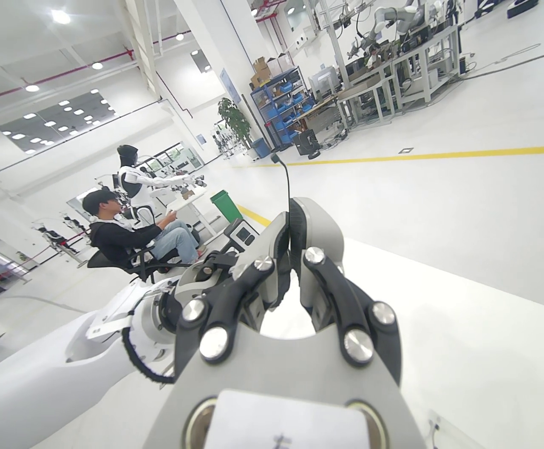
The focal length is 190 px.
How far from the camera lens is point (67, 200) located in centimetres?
465.0

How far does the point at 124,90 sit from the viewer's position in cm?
507.9

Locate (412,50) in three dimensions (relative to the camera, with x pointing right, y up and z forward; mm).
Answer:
(1810, 2321, 2764)

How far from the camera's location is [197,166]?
238.83 inches

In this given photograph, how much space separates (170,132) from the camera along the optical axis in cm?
566.5

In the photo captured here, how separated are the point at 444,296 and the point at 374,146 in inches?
108.13

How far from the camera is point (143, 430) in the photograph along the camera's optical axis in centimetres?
112.1

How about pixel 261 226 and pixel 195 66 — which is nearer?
pixel 261 226

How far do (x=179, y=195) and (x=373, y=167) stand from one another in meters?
2.669

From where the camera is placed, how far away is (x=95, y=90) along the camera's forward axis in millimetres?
4783

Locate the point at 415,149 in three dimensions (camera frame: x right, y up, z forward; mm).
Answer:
(1436, 686, 2140)

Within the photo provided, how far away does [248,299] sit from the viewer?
0.248 ft

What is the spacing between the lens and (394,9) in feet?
8.251

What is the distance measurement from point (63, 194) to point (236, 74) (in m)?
5.099

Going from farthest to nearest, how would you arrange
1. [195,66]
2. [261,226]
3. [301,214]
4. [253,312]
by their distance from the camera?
[195,66]
[261,226]
[301,214]
[253,312]

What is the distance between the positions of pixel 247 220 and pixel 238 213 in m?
0.158

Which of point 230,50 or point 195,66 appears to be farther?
point 195,66
